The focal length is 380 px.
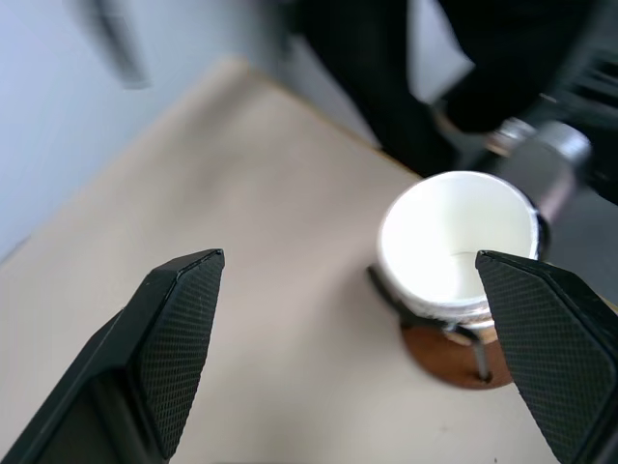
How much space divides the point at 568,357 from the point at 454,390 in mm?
226

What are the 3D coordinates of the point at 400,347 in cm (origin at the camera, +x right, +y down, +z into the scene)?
(7.0, 8.8, 29.4)

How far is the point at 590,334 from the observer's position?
62 mm

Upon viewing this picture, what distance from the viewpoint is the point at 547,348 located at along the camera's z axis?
7.3cm

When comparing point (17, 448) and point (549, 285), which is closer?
point (17, 448)

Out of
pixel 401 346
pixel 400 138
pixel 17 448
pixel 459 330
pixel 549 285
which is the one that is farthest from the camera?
pixel 400 138

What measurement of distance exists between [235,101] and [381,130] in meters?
0.44

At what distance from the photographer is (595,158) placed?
0.33 m

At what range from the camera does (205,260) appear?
89mm

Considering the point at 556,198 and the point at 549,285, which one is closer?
the point at 549,285

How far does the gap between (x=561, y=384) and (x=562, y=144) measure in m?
0.34

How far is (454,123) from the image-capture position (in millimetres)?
907

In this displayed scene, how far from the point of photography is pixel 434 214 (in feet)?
0.78

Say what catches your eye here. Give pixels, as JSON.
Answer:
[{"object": "cups", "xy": [455, 247]}]

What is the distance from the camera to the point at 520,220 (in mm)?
205

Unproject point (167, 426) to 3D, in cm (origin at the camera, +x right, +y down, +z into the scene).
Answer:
(-2.6, 3.5, 6.8)

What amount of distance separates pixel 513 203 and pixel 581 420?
0.17 metres

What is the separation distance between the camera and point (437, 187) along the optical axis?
230 millimetres
